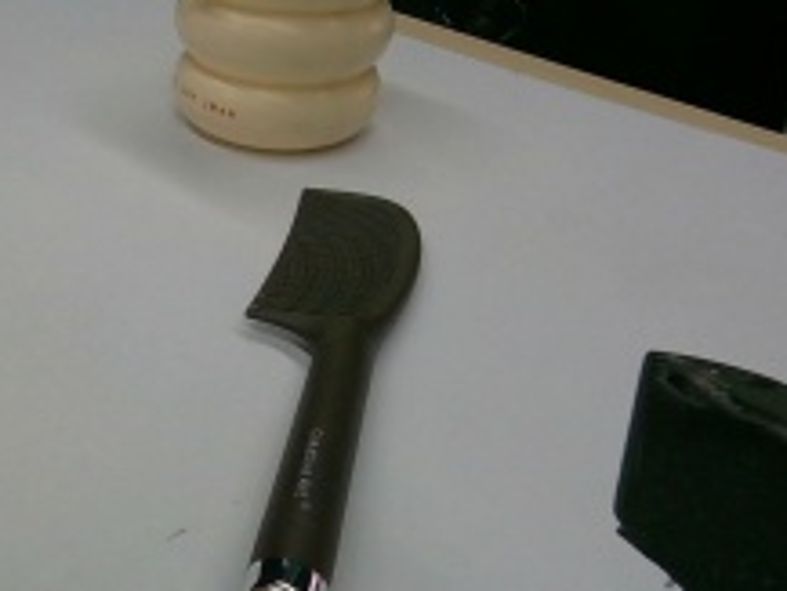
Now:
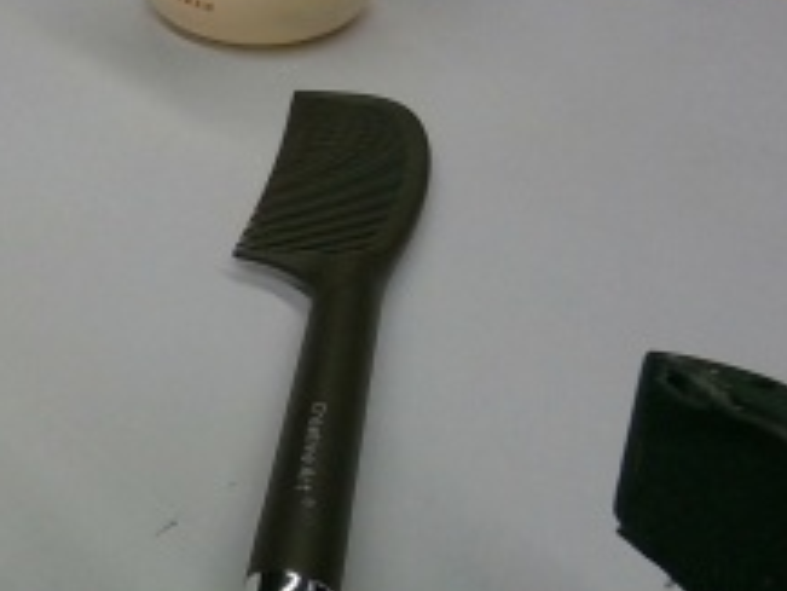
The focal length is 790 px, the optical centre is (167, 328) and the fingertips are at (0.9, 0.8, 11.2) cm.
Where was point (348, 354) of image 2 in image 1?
[344, 393]
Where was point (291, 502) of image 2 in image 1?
[290, 506]
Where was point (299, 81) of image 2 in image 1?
[307, 181]
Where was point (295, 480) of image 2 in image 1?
[294, 489]
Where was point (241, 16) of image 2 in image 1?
[258, 123]
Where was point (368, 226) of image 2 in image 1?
[365, 296]
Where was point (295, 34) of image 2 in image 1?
[305, 142]
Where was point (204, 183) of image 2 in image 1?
[220, 258]
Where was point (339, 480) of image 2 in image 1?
[332, 490]
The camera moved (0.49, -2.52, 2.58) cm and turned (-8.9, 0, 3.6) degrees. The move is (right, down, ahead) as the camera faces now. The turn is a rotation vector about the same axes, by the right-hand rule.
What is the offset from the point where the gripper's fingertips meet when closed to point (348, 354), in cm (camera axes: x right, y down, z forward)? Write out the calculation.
Match in image 1: (344, 393)
Lens distortion: small
With the camera's turn undone = (344, 393) rotated by (8.9, 0, -3.6) degrees = (344, 259)
Shift in y = 259 − 354 = -95 px
Pixels from centre = 259 − 328 = -69 px
Depth = (focal length × move down − pixels from centre × move ahead) ÷ shift = (790 × (-2.52) − (-69) × 2.58) ÷ (-95) = (-1990.8 − (-178.02)) ÷ (-95) = -1812.78 ÷ (-95) = 19.1 cm
Right of the camera = (x − centre x) × depth ÷ focal length = (348 − 167) × 19.1 ÷ 790 = 4.4 cm
Down from the camera = (y − centre y) × depth ÷ focal length = (354 − 328) × 19.1 ÷ 790 = 0.6 cm
From the fingertips = (right, down, depth) − fingertips = (4.4, 0.6, 19.1) − (0.9, 0.8, 11.2) = (3.5, -0.2, 7.9) cm
Between the fingers? no
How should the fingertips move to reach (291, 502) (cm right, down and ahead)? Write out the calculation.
Match in image 1: (290, 506)
Lens distortion: small
With the camera's turn undone = (290, 506) rotated by (8.9, 0, -3.6) degrees = (294, 373)
Shift in y = 373 − 502 = -129 px
Pixels from centre = 373 − 328 = 45 px
Depth = (focal length × move down − pixels from centre × move ahead) ÷ shift = (790 × (-2.52) − 45 × 2.58) ÷ (-129) = (-1990.8 − 116.1) ÷ (-129) = -2106.9 ÷ (-129) = 16.3 cm
Right of the camera = (x − centre x) × depth ÷ focal length = (291 − 167) × 16.3 ÷ 790 = 2.6 cm
Down from the camera = (y − centre y) × depth ÷ focal length = (502 − 328) × 16.3 ÷ 790 = 3.6 cm
From the fingertips = (right, down, depth) − fingertips = (2.6, 3.6, 16.3) − (0.9, 0.8, 11.2) = (1.7, 2.8, 5.1) cm
Between the fingers? no
